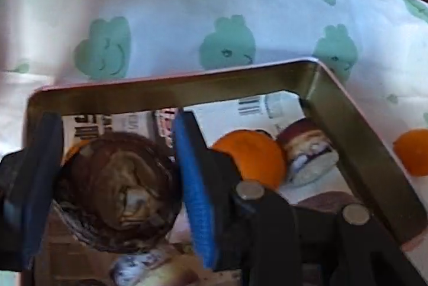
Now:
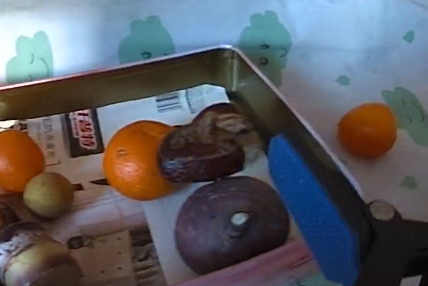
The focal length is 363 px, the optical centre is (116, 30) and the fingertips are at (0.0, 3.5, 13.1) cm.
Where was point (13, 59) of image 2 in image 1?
[85, 41]
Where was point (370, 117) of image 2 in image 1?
[423, 140]
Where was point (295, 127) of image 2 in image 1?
[376, 149]
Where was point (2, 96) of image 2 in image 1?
[100, 90]
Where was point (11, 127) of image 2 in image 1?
[95, 121]
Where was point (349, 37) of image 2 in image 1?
[403, 59]
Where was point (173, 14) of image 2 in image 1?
[257, 16]
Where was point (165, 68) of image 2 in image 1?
[255, 75]
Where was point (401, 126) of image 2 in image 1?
out of view
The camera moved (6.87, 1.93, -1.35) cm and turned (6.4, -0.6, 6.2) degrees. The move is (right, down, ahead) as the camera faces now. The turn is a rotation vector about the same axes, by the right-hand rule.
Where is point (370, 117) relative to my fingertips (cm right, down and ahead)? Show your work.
Same point in image 1: (423, 140)
Lens distortion: too large to triangulate
Estimated depth ≈ 17.8 cm
Right of the camera ≈ 15.7 cm
Down from the camera ≈ 5.3 cm
From the fingertips = (right, down, depth) − fingertips = (15.7, 5.3, 17.8) − (0.0, 3.5, 13.1) = (15.7, 1.8, 4.7) cm
Is that point where the fingertips would close? no
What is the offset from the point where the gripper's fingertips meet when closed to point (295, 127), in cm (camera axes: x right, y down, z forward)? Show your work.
Same point in image 1: (376, 149)
Lens distortion: too large to triangulate
Estimated depth ≈ 16.9 cm
Right of the camera ≈ 9.4 cm
Down from the camera ≈ 5.1 cm
From the fingertips = (right, down, depth) − fingertips = (9.4, 5.1, 16.9) − (0.0, 3.5, 13.1) = (9.4, 1.6, 3.8) cm
Is that point where the fingertips would close? no
